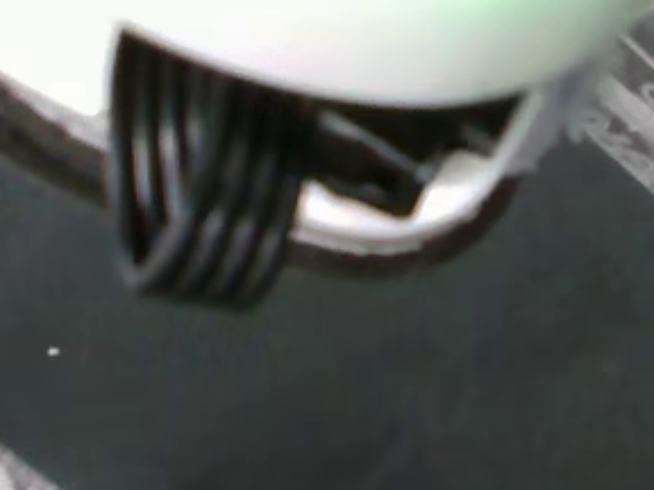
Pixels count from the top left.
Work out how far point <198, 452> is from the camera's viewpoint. 27.0 centimetres or so.
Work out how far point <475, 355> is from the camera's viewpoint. 24.8 centimetres or so.
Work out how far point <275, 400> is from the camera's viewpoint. 26.8 centimetres or so.
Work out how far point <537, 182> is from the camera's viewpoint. 26.8 centimetres or so.
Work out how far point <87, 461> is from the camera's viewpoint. 28.6 centimetres or so.
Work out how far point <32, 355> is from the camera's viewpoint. 32.0 centimetres or so.
